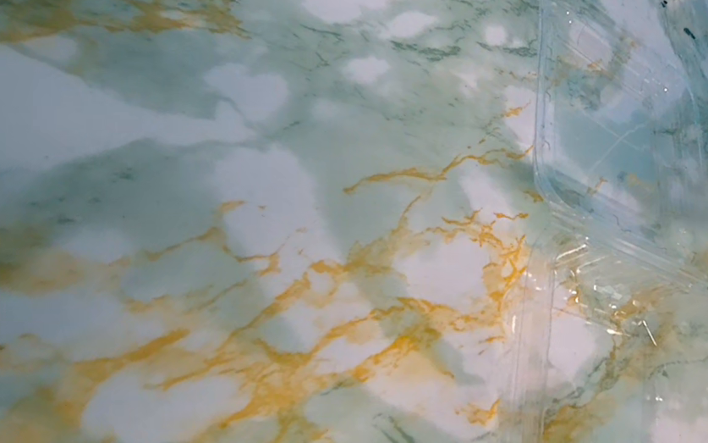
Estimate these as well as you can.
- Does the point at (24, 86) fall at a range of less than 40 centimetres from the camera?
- yes
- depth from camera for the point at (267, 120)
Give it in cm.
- 17.1 centimetres
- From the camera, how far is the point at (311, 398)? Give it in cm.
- 16.0 centimetres
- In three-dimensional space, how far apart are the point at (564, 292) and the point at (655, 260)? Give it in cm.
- 6.0 centimetres
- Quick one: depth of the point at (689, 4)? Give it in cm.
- 28.4 centimetres
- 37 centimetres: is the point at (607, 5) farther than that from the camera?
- no
